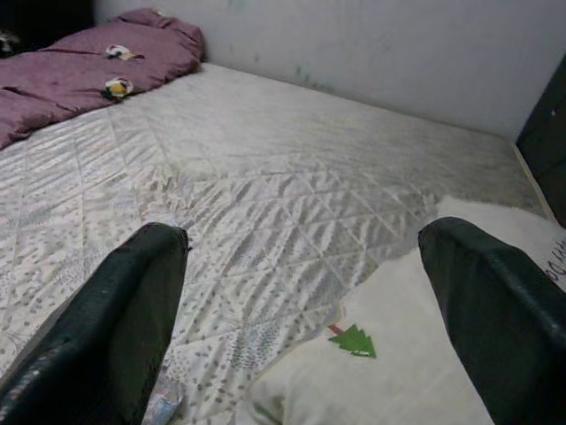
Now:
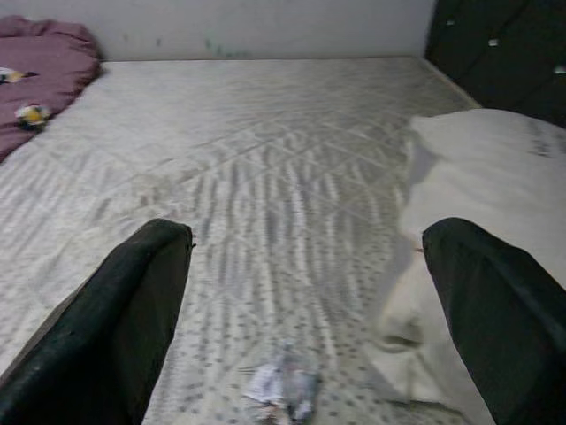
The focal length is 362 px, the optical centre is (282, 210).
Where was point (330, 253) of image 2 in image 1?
[280, 298]
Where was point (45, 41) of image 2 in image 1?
[163, 33]
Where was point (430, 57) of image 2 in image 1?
[520, 143]
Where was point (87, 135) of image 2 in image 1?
[149, 117]
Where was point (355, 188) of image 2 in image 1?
[352, 245]
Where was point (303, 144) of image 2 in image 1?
[329, 186]
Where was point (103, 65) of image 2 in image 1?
[202, 64]
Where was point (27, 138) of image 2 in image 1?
[104, 105]
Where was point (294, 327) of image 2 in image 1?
[196, 353]
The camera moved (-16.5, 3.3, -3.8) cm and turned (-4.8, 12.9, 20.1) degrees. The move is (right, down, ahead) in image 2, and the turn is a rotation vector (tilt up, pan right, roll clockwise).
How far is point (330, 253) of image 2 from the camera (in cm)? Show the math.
Same point in image 1: (280, 298)
Lens distortion: small
Corrected for the turn = (280, 298) rotated by (4.8, -12.9, -20.1) degrees = (225, 278)
Shift in x = 225 − 330 = -105 px
Pixels from centre = 225 − 282 = -57 px
Depth = (focal length × move right − pixels from centre × move ahead) / shift = (362 × (-16.5) − (-57) × (-3.8)) / (-105) = (-5973 − 216.6) / (-105) = -6189.6 / (-105) = 58.9 cm
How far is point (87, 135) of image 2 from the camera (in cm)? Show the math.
Same point in image 1: (149, 117)
Lens distortion: small
Corrected for the turn = (149, 117) rotated by (4.8, -12.9, -20.1) degrees = (9, 145)
Shift in x = 9 − 87 = -78 px
Pixels from centre = 9 − 282 = -273 px
Depth = (focal length × move right − pixels from centre × move ahead) / shift = (362 × (-16.5) − (-273) × (-3.8)) / (-78) = (-5973 − 1037.4) / (-78) = -7010.4 / (-78) = 89.9 cm
